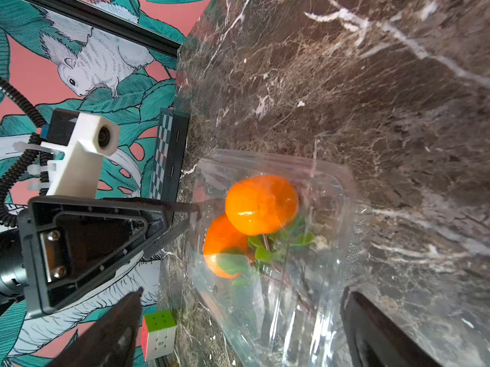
the container @ (275, 307) alignment move from the gripper's centerline ... 3.3cm right / 11.9cm down
the orange @ (262, 199) side relative to gripper (left/right) ... right
the orange @ (262, 199) distance along gripper axis ... 8.5cm
